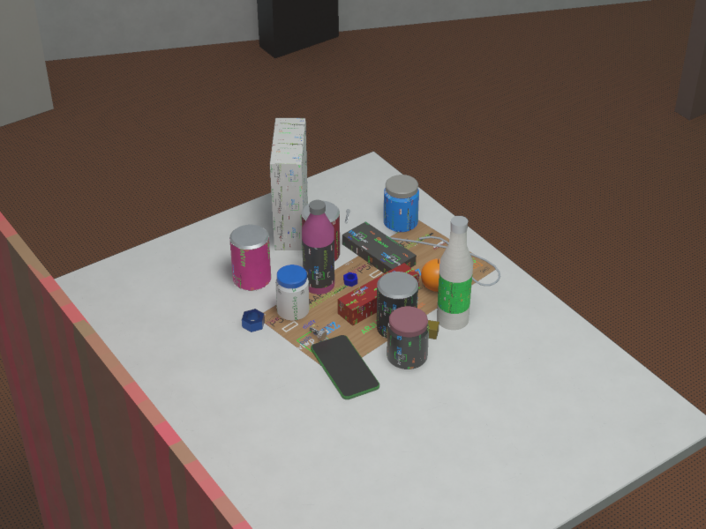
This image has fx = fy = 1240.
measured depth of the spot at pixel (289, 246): 247 centimeters
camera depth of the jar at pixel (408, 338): 217 centimeters
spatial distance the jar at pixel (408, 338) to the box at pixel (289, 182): 41 centimeters
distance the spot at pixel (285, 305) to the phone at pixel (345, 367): 17 centimeters
